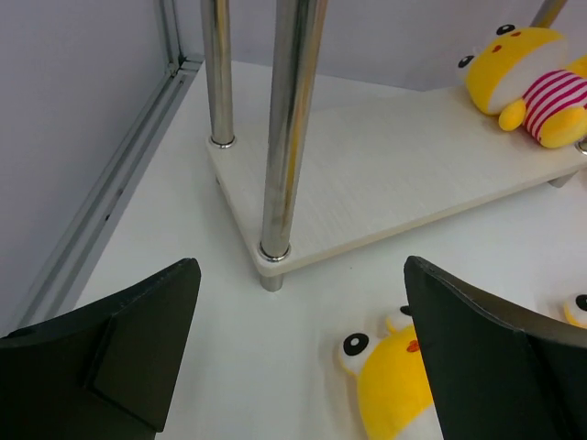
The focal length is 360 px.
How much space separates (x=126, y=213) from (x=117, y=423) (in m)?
0.363

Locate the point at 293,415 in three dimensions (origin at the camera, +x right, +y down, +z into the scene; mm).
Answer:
(-4, 166, 303)

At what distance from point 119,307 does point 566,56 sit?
0.583 m

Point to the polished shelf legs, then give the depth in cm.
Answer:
(289, 128), 21.2 cm

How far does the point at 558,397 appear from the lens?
0.181 feet

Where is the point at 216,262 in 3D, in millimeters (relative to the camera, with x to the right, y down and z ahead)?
(-88, 45, 387)

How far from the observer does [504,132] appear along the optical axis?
18.96 inches

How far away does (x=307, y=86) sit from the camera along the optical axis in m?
0.193

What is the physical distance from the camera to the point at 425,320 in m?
0.119

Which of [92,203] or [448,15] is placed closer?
[92,203]

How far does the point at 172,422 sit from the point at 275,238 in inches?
6.76

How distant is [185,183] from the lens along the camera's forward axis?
17.77 inches

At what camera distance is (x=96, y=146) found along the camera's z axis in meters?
0.470

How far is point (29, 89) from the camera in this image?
347mm

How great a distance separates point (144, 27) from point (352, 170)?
0.411 metres

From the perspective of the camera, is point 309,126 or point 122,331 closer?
point 122,331

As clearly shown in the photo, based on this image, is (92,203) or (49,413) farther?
(92,203)

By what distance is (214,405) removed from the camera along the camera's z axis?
0.987 ft
